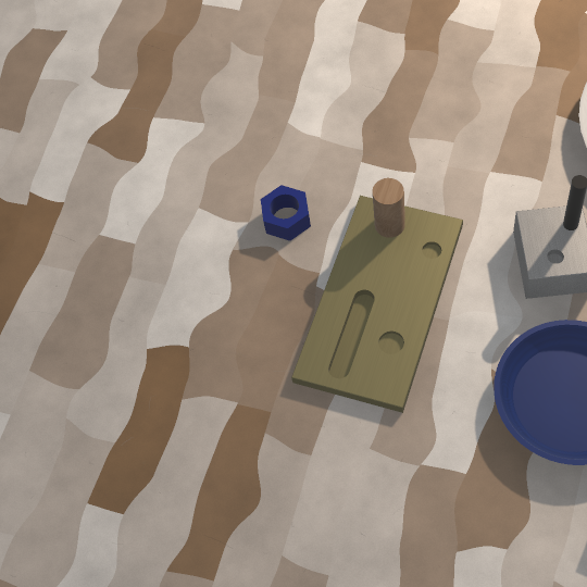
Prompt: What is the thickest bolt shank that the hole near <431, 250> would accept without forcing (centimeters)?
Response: 1.6

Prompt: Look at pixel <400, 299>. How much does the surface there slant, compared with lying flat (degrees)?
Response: 0

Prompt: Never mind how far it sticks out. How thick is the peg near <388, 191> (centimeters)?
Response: 2.5

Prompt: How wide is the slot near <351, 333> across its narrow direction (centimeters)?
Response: 1.7

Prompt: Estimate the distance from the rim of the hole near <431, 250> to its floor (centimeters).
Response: 0.4

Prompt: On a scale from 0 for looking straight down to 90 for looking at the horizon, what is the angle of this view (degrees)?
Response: 29

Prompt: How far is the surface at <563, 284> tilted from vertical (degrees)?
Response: 0

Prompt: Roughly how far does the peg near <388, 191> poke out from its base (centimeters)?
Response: 5.0

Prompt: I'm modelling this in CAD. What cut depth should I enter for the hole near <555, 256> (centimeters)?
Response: 0.7

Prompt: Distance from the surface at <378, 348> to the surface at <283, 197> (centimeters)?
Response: 16.3

